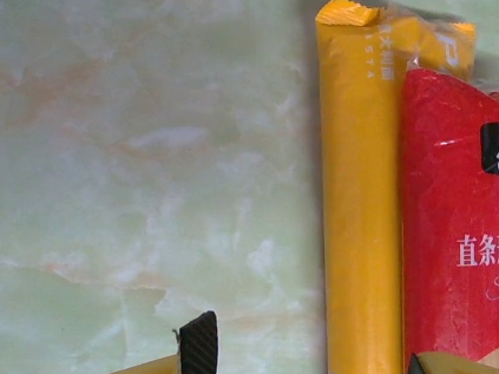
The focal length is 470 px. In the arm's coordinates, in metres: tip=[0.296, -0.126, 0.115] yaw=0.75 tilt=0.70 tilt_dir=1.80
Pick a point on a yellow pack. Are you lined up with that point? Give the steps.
Yellow pack: at (359, 212)
Where the gripper would land, going straight down: (219, 290)
Error right in the picture ~ 0.050 m
Error up in the picture ~ 0.033 m
Picture right, in the arm's axes = (cos(yaw), sin(yaw)) = (cos(0.75), sin(0.75)) = (0.732, 0.682)
Picture up, in the arm's axes = (-sin(yaw), cos(yaw)) = (-0.682, 0.732)
Move = error right * picture right + error up * picture up = 0.050 * (0.732, 0.682) + 0.033 * (-0.682, 0.732) = (0.014, 0.058) m
Goal = tip + move = (0.296, -0.126) + (0.014, 0.058) = (0.310, -0.068) m
Length of the move = sqrt(0.014**2 + 0.058**2) = 0.060 m
Lined up (within 0.02 m)? 0.060 >= 0.02, so no
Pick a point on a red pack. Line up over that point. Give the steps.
Red pack: at (480, 223)
Where the gripper would land, going straight down: (219, 290)
Error right in the picture ~ 0.087 m
Error up in the picture ~ 0.028 m
Picture right, in the arm's axes = (cos(yaw), sin(yaw)) = (cos(0.75), sin(0.75)) = (0.732, 0.682)
Picture up, in the arm's axes = (-sin(yaw), cos(yaw)) = (-0.682, 0.732)
Move = error right * picture right + error up * picture up = 0.087 * (0.732, 0.682) + 0.028 * (-0.682, 0.732) = (0.045, 0.080) m
Goal = tip + move = (0.296, -0.126) + (0.045, 0.080) = (0.341, -0.046) m
Length of the move = sqrt(0.045**2 + 0.080**2) = 0.092 m
Lined up before the move (within 0.02 m)? 0.092 >= 0.02, so no
